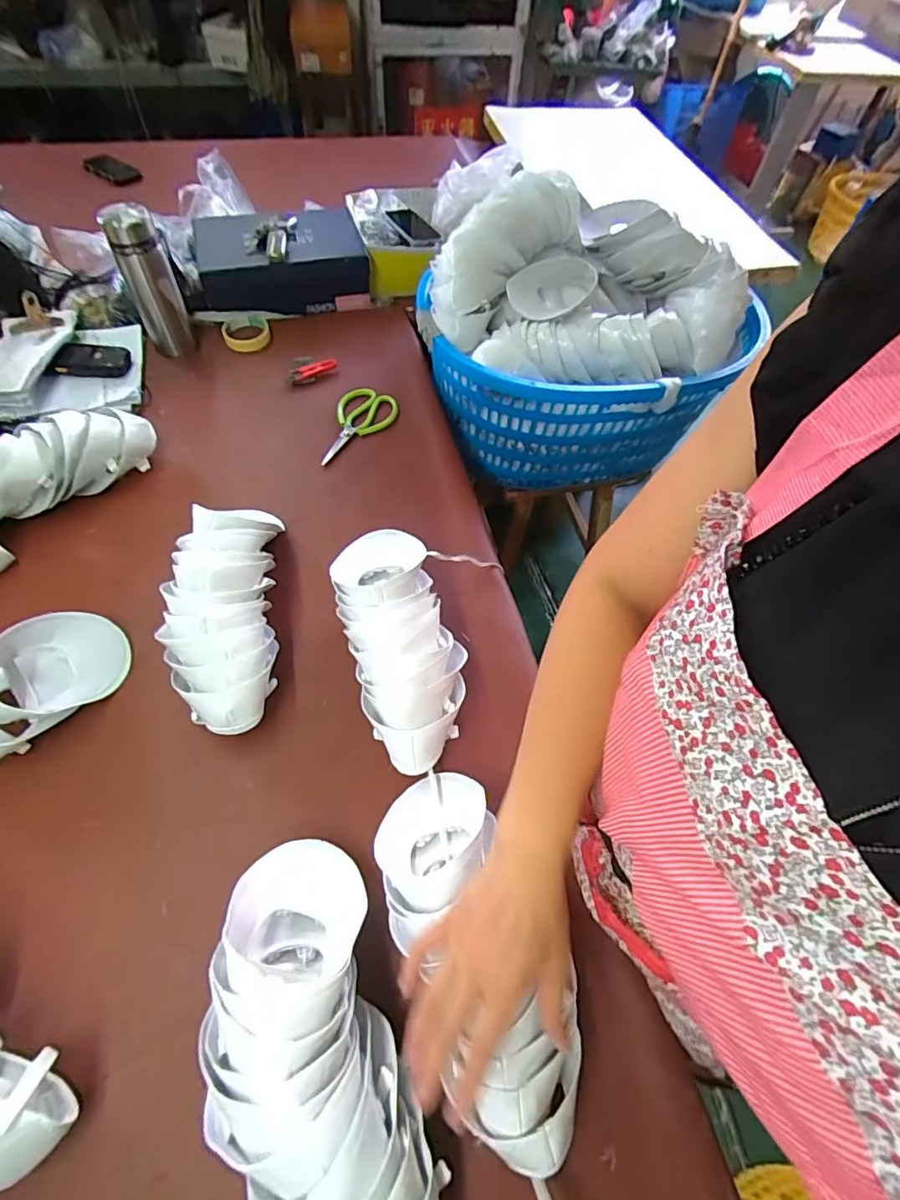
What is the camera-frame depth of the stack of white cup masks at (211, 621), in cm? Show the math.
Opposite edges: (223, 510), (212, 734)
True size across the line of sight ≈ 28.6 cm
Apparent size = √((223 − 212)² + (734 − 510)²) = 224 px
Focal length ≈ 530 px
Distance from the camera = focal length × true size / apparent size = 530 × 28.6 / 224 = 67.7 cm
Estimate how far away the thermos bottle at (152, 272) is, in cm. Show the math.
Opposite edges: (119, 204), (182, 357)
True size across the line of sight ≈ 28.9 cm
Apparent size = √((182 − 119)² + (357 − 204)²) = 165 px
Distance from the camera = focal length × true size / apparent size = 530 × 28.9 / 165 = 92.8 cm
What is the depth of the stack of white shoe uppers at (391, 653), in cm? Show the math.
Opposite edges: (371, 532), (432, 771)
True size across the line of sight ≈ 30.2 cm
Apparent size = √((432 − 371)² + (771 − 532)²) = 247 px
Distance from the camera = focal length × true size / apparent size = 530 × 30.2 / 247 = 64.8 cm
